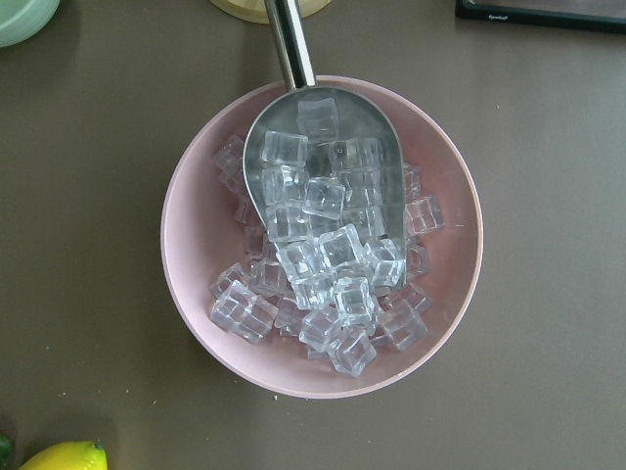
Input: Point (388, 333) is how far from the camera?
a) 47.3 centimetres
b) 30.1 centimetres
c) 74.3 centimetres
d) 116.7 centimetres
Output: b
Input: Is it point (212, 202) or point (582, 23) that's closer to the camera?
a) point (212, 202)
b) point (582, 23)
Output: a
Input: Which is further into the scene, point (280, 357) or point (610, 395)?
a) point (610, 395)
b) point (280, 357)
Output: a
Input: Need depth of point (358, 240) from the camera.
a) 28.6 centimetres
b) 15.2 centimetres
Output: a
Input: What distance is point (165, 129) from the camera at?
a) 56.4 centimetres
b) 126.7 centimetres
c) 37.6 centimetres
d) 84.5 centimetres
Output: c
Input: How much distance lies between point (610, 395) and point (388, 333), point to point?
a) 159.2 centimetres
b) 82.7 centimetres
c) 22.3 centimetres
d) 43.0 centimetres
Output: c
